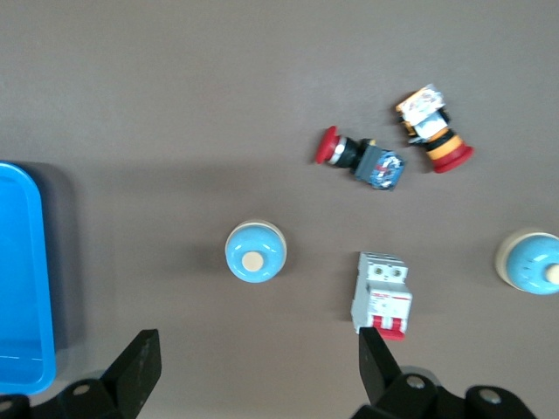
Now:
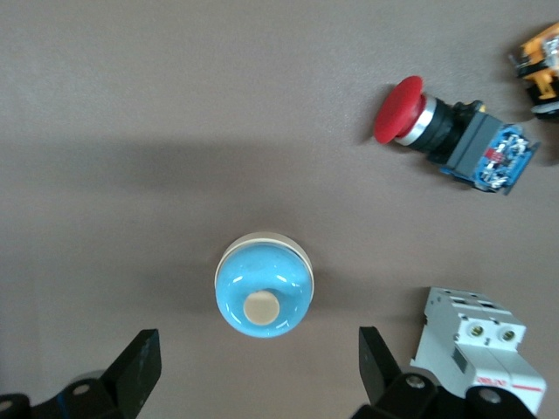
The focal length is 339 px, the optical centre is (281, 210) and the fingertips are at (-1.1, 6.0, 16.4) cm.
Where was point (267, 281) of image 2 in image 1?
[256, 247]
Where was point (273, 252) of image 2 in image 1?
[260, 230]
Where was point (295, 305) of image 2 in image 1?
[274, 262]
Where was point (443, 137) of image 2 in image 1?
[351, 159]
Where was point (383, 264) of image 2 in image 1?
[328, 237]
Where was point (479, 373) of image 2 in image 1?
[373, 291]
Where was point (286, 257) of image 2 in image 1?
[268, 233]
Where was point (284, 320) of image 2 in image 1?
[267, 270]
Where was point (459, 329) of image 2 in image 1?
[368, 271]
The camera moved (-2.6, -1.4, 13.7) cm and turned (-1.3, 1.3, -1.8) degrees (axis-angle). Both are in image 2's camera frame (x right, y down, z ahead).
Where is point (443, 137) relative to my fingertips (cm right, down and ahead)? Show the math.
Same point in image 1: (351, 159)
Lens distortion: small
Without the rotation = (351, 159) rotated by (1.3, -1.3, 1.8) degrees = (345, 153)
Disparity in x = 345 − 443 = -98 px
Pixels from centre = 345 − 281 = 64 px
Depth = (focal length × move right − pixels from centre × move ahead) ÷ disparity = (339 × (-2.6) − 64 × 13.7) ÷ (-98) = (-881.4 − 876.8) ÷ (-98) = -1758.2 ÷ (-98) = 17.9 cm
Right of the camera = (x − centre x) × depth ÷ focal length = (443 − 281) × 17.9 ÷ 339 = 8.6 cm
Down from the camera = (y − centre y) × depth ÷ focal length = (137 − 210) × 17.9 ÷ 339 = -3.9 cm
Offset = (right, down, depth) − fingertips = (8.6, -3.9, 17.9) − (-1.1, 6.0, 16.4) = (9.7, -9.9, 1.5) cm
Would the fingertips close on that exact spot? no
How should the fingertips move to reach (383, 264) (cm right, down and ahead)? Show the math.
Same point in image 1: (328, 237)
Lens distortion: small
Without the rotation = (328, 237) rotated by (1.3, -1.3, 1.8) degrees = (319, 231)
Disparity in x = 319 − 383 = -64 px
Pixels from centre = 319 − 281 = 38 px
Depth = (focal length × move right − pixels from centre × move ahead) ÷ disparity = (339 × (-2.6) − 38 × 13.7) ÷ (-64) = (-881.4 − 520.6) ÷ (-64) = -1402 ÷ (-64) = 21.9 cm
Right of the camera = (x − centre x) × depth ÷ focal length = (383 − 281) × 21.9 ÷ 339 = 6.6 cm
Down from the camera = (y − centre y) × depth ÷ focal length = (264 − 210) × 21.9 ÷ 339 = 3.5 cm
Offset = (right, down, depth) − fingertips = (6.6, 3.5, 21.9) − (-1.1, 6.0, 16.4) = (7.7, -2.5, 5.5) cm
Would the fingertips close on that exact spot? no
